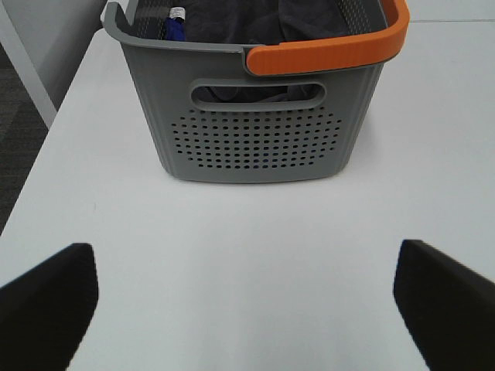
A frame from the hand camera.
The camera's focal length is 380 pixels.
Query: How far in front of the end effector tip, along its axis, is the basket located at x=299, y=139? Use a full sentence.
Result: The forward distance from the fingertips along the gripper's axis to the basket located at x=299, y=139 is 27 cm.
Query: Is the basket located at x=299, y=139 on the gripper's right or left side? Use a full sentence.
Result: Compared with the jaws, the basket located at x=299, y=139 is off to the right.
